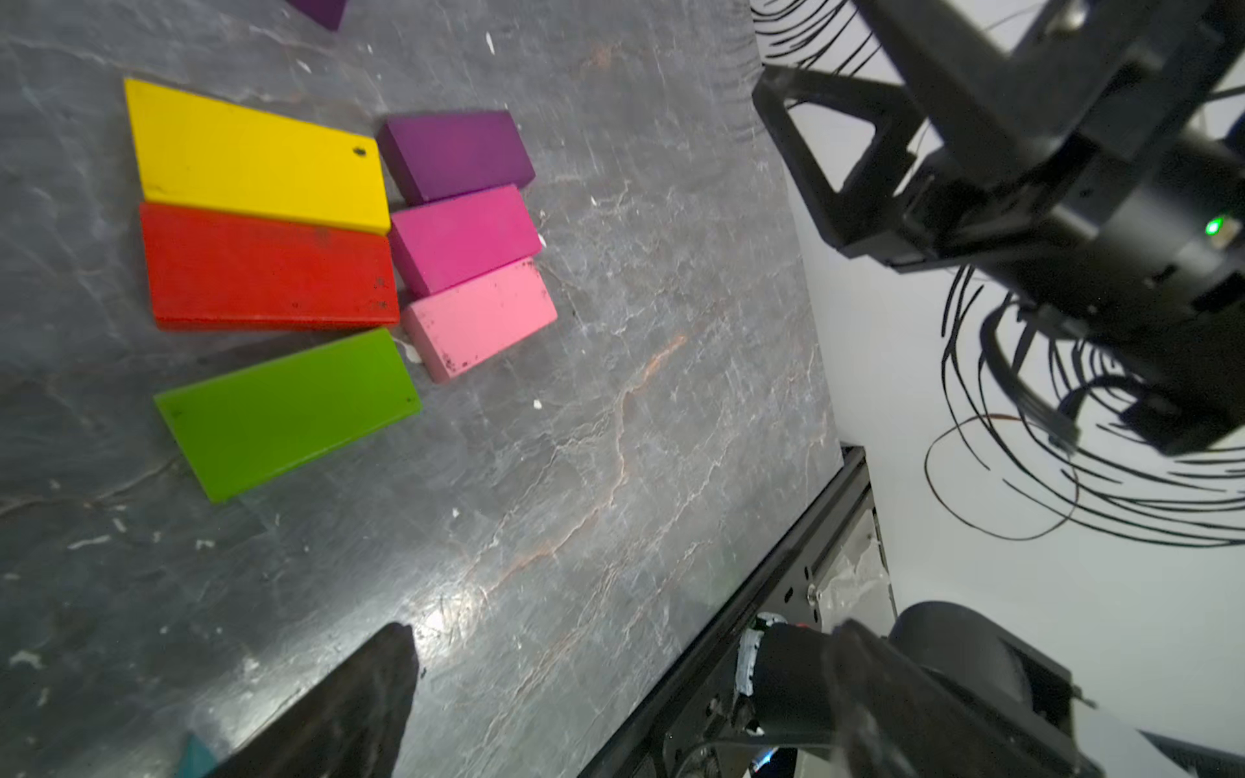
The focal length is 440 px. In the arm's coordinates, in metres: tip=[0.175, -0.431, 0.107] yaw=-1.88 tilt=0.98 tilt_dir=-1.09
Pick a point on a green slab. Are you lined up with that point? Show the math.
Green slab: pixel (290, 412)
Where the gripper would land if lowered vertically: (427, 571)
Error right in the image ≈ -0.049 m
Error up in the image ≈ 0.051 m
Image right, in the arm's axes = (cos(yaw), sin(yaw)) = (cos(-1.88), sin(-1.88)) = (-0.304, -0.953)
Image up, in the arm's axes = (-sin(yaw), cos(yaw)) = (0.953, -0.304)
Move = error right * image right + error up * image up = -0.049 * (-0.304, -0.953) + 0.051 * (0.953, -0.304) = (0.063, 0.031) m
Goal = tip + move = (0.175, -0.431) + (0.063, 0.031) = (0.238, -0.400) m
Length of the move = sqrt(0.063^2 + 0.031^2) = 0.070 m
Lined up (within 0.02 m)? 0.070 >= 0.02, so no
